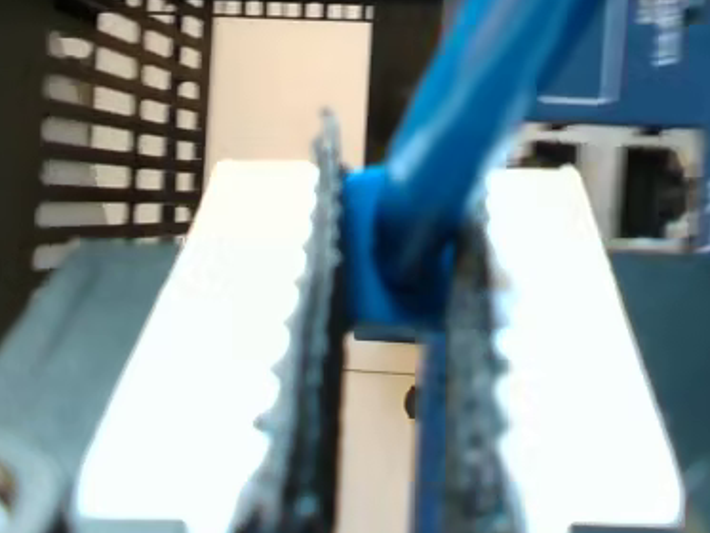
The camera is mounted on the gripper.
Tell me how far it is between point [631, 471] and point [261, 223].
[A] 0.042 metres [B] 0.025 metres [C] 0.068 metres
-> [A] 0.042 metres
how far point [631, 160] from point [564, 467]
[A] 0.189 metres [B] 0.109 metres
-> [B] 0.109 metres
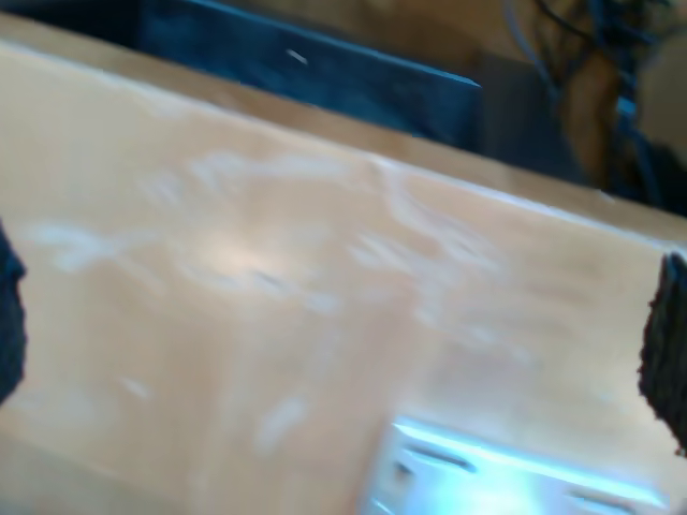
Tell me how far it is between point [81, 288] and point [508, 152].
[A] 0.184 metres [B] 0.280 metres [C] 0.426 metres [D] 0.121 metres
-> [B] 0.280 metres
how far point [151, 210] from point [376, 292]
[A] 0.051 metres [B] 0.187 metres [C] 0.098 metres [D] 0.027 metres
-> [C] 0.098 metres
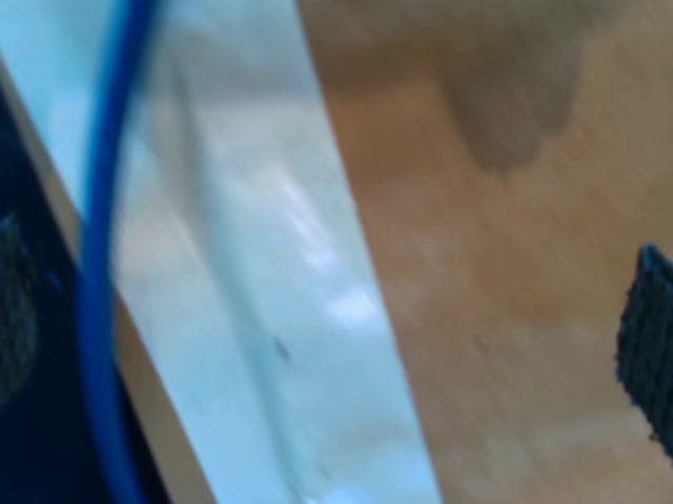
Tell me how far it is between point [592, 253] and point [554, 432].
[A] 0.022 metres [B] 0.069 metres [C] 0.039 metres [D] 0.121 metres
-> [B] 0.069 metres
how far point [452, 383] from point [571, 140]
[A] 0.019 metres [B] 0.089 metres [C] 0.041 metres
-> [B] 0.089 metres
